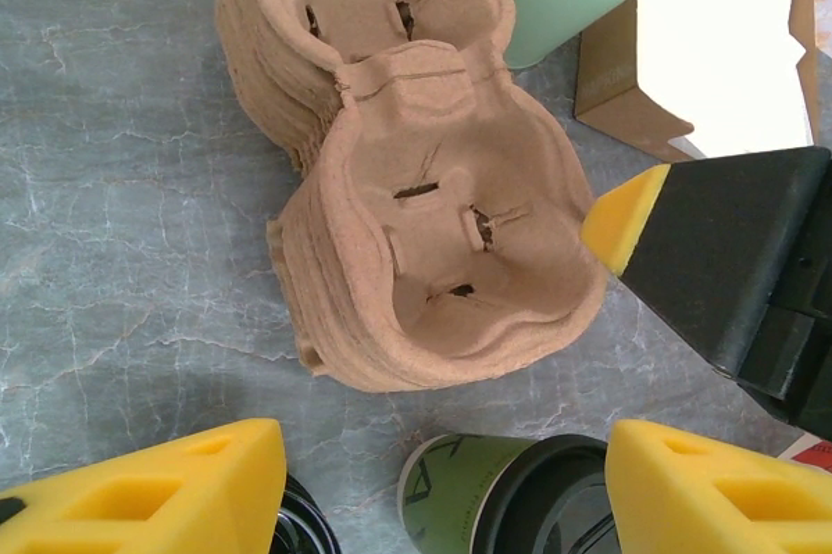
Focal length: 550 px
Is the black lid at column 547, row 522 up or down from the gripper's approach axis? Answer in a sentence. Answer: In the tool frame, pointing straight at the black lid at column 547, row 522 requires the gripper to move down.
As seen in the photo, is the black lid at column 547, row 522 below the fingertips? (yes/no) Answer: Yes.
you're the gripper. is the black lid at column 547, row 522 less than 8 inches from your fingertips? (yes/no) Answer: Yes
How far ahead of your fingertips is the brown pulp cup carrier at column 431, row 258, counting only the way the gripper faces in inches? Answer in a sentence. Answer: Ignoring sideways offset, the brown pulp cup carrier at column 431, row 258 is ahead of the fingertips along the tool axis by 5.3 inches.
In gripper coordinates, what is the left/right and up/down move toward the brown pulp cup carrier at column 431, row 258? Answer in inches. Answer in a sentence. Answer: The alignment correction needed for the brown pulp cup carrier at column 431, row 258 in gripper coordinates is 0.2 inches to the left and 1.3 inches down.
